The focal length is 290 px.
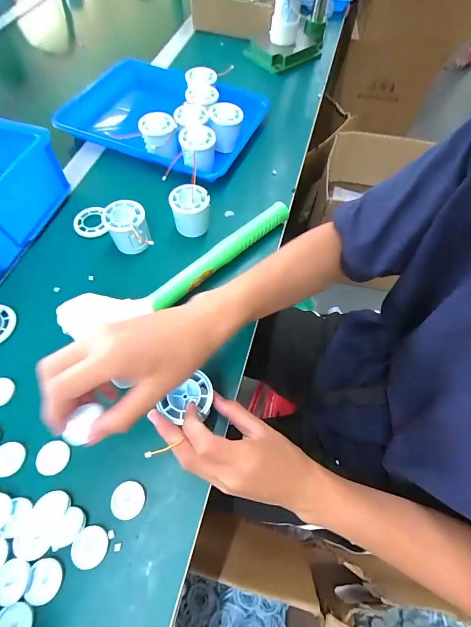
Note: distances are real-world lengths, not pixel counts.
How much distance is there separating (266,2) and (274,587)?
1150 mm

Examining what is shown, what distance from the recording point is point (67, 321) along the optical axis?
1.084 feet

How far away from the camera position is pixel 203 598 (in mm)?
704

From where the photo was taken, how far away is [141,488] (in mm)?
297

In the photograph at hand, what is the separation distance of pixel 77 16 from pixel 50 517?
1574mm

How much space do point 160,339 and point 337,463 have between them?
0.381 metres

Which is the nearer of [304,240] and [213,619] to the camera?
[304,240]

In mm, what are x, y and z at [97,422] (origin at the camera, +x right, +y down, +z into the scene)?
(-103, 81, 220)

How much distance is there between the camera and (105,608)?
0.844 ft

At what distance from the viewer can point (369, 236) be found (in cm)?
30.8

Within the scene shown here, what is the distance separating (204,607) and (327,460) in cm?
55.6

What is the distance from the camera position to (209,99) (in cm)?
50.5

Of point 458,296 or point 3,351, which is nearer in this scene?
point 458,296

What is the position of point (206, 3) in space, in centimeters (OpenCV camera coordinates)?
(-6.6, -70.8, 67.2)

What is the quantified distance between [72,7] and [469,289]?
4.978 feet

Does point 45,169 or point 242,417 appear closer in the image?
point 242,417

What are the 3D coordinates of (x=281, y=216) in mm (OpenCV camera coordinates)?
(68, -143, 436)

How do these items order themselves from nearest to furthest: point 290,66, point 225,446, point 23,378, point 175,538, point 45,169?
point 225,446, point 175,538, point 23,378, point 45,169, point 290,66

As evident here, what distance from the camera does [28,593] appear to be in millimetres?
255

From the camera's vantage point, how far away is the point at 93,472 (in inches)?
11.90

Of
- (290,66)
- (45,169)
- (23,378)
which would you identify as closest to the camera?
(23,378)

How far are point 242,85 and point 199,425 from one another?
65.2cm

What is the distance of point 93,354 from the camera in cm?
21.3
